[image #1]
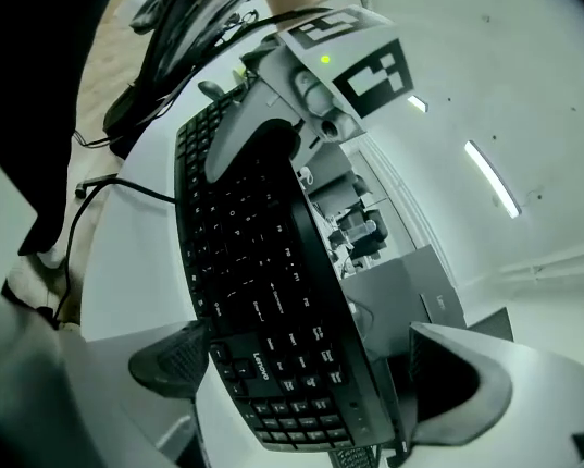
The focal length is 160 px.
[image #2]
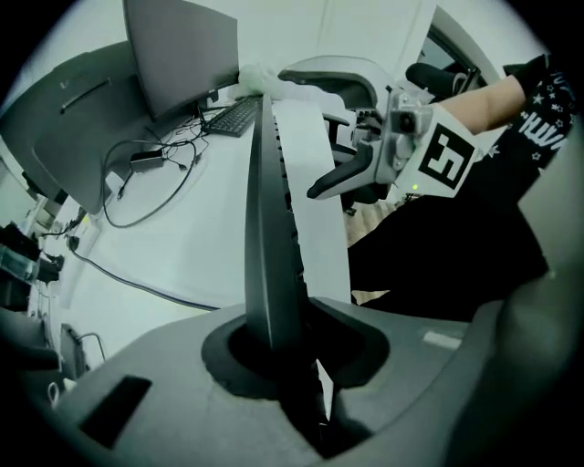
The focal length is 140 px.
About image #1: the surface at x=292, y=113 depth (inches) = 4.9
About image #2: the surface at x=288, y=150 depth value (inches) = 13.6
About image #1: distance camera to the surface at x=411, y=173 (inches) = 103.1
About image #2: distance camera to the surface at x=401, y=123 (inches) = 3.7
